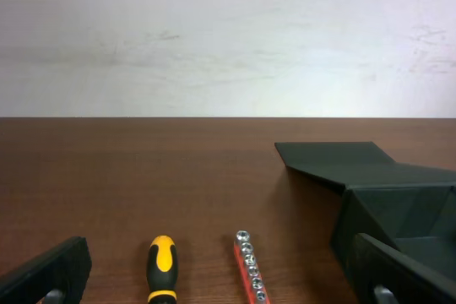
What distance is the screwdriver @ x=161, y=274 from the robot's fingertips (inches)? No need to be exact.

~7 in

